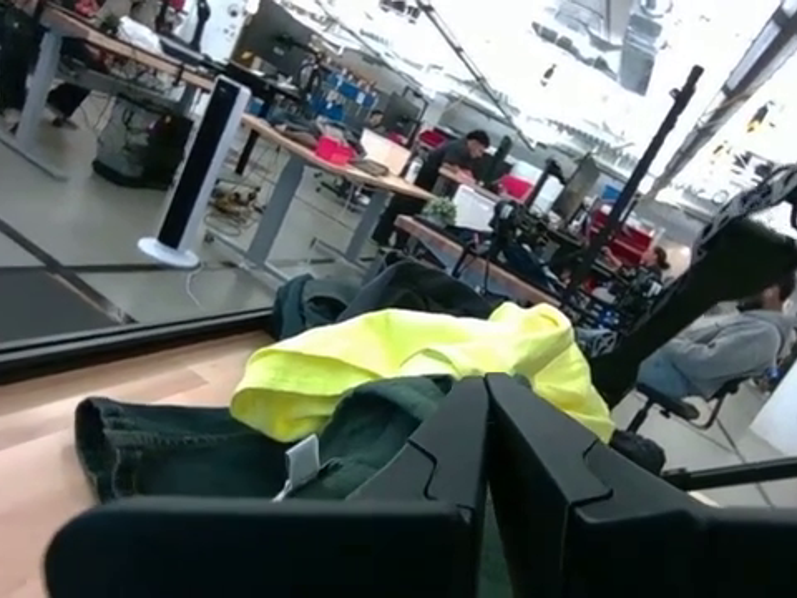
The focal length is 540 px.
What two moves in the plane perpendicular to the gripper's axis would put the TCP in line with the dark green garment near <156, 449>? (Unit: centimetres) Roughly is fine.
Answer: 19 left, then 16 down
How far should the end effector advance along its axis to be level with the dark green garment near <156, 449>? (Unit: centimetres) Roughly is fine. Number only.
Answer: 21
